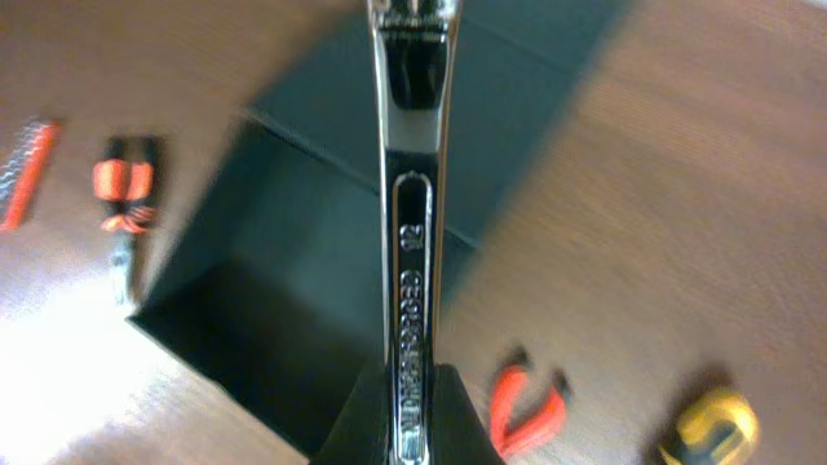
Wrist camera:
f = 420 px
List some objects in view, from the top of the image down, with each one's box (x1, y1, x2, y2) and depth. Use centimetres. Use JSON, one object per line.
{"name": "black box", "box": [132, 0, 622, 456], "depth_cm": 37.9}
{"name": "orange and black pliers", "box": [93, 137, 160, 305], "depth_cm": 40.3}
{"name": "orange and black pliers", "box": [490, 353, 570, 460], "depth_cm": 32.7}
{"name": "yellow tape measure", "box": [659, 388, 760, 465], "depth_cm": 28.3}

